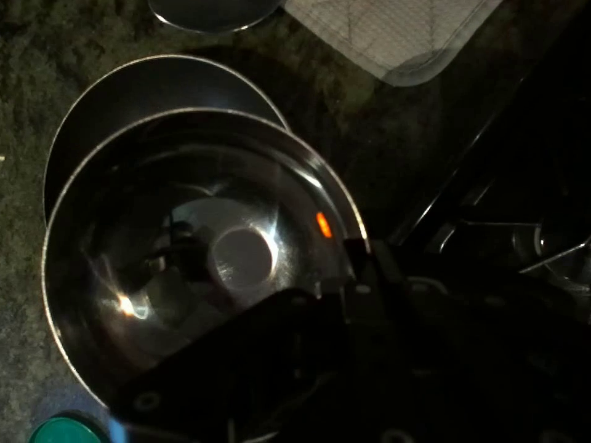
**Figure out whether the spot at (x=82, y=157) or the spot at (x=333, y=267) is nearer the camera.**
It looks like the spot at (x=333, y=267) is nearer.

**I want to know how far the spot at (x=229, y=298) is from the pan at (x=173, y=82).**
They're about 20.2 centimetres apart.

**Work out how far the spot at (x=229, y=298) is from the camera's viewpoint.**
About 21.3 centimetres from the camera.

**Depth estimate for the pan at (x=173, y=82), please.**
Somewhere near 34.2 centimetres.

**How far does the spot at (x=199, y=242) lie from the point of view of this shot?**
21.3 centimetres, roughly.

